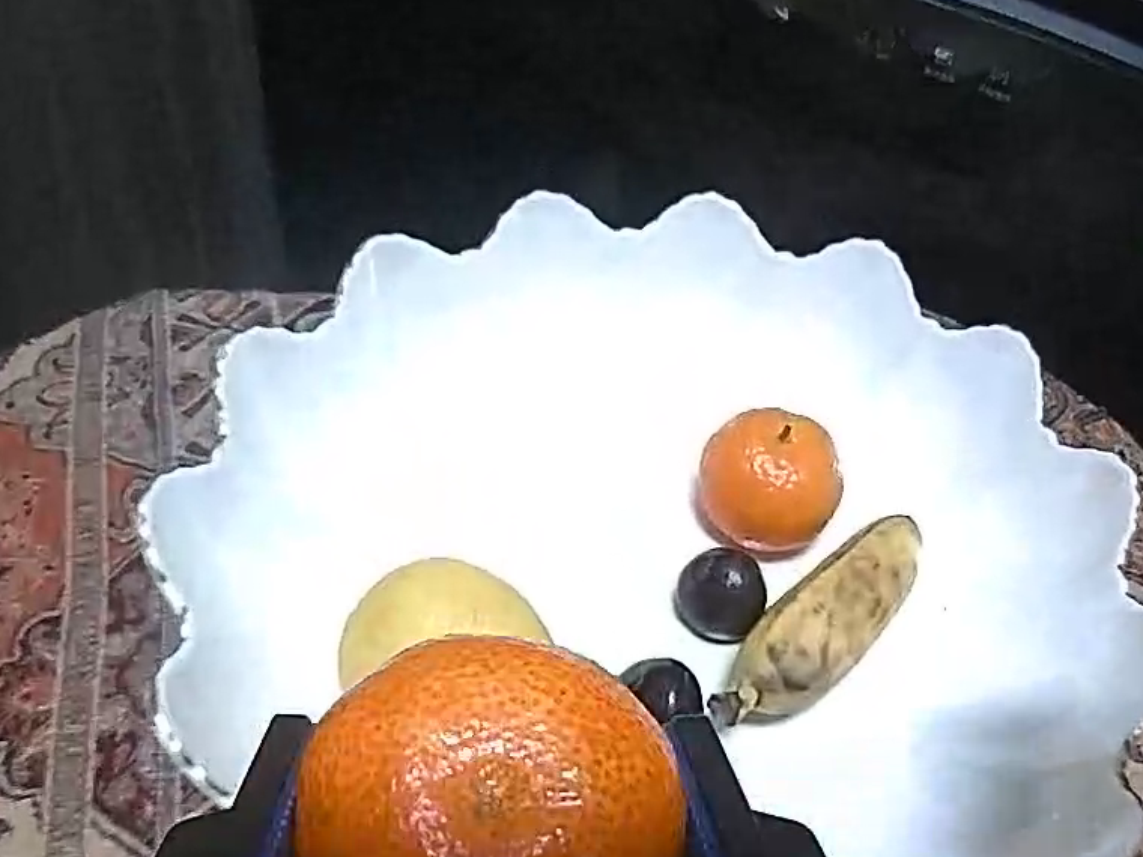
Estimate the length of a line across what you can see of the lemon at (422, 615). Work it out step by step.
Physical size ≈ 4.5 cm
Edges: (341, 634), (518, 593)
Size in the image = √((518 - 341)² + (634 - 593)²) = 182 px
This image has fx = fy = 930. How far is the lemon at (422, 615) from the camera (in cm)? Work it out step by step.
Depth = focal length × physical size / size in the image = 930 × 4.5 / 182 = 23.0 cm
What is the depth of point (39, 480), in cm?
32.4
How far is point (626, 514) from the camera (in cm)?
30.5
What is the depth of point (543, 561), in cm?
29.3
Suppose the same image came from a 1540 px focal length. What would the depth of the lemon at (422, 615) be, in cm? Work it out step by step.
Depth = focal length × physical size / size in the image = 1540 × 4.5 / 182 = 38.1 cm
